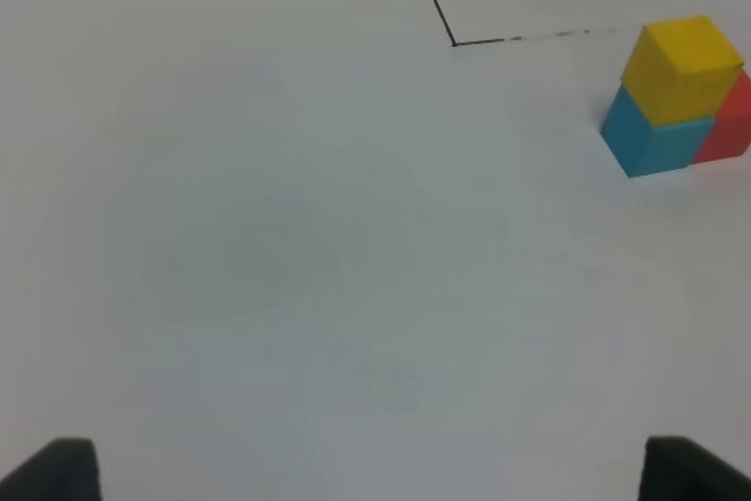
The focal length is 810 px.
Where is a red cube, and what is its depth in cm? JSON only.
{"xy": [744, 110], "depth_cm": 45.2}
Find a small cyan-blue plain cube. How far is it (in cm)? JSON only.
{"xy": [644, 148], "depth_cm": 45.2}
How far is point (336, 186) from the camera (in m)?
0.436
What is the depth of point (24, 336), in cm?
36.6
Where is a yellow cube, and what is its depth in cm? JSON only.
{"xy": [683, 70], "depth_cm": 40.9}
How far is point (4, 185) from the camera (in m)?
0.412
